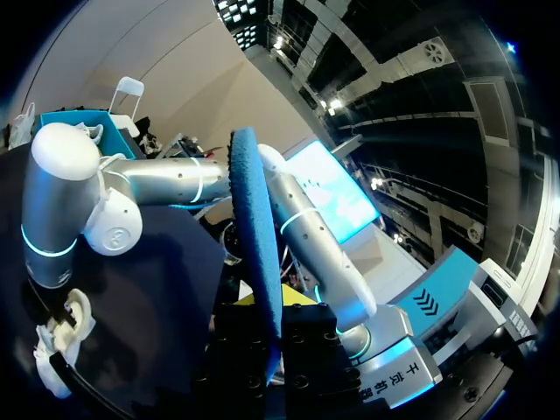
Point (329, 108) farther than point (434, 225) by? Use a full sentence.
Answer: The difference in camera distance, point (329, 108) minus point (434, 225), is 1.2 m.
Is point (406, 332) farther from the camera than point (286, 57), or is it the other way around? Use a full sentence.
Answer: Comparing point (286, 57) and point (406, 332), the more distant object is point (286, 57).
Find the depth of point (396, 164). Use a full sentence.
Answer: Looking through the camera, point (396, 164) is about 4.8 m away.
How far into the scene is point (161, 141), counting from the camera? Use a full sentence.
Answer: The estimated depth of point (161, 141) from the camera is 2.1 m.
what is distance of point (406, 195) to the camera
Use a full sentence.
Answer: Point (406, 195) has a depth from the camera of 5.2 m.
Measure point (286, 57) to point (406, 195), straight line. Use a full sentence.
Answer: Point (286, 57) and point (406, 195) sit about 6.2 m from each other.
